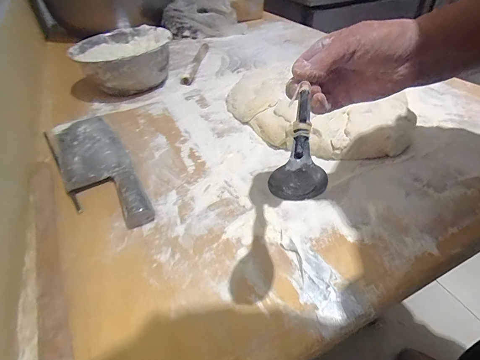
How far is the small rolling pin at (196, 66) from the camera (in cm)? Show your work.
Endpoints: (208, 44), (183, 85)
Physical size ≈ 12.0 cm
Size in the image = √((208 - 183)² + (85 - 44)²) = 48 px
Focal length ≈ 290 px
Distance from the camera = focal length × physical size / size in the image = 290 × 12.0 / 48 = 72.5 cm
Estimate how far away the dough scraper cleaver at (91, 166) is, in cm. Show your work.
Endpoints: (79, 119), (130, 229)
Physical size ≈ 18.1 cm
Size in the image = √((130 - 79)² + (229 - 119)²) = 121 px
Distance from the camera = focal length × physical size / size in the image = 290 × 18.1 / 121 = 43.4 cm
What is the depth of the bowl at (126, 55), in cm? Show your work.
Endpoints: (69, 58), (170, 32)
Physical size ≈ 23.3 cm
Size in the image = √((170 - 69)² + (58 - 32)²) = 104 px
Distance from the camera = focal length × physical size / size in the image = 290 × 23.3 / 104 = 65.0 cm
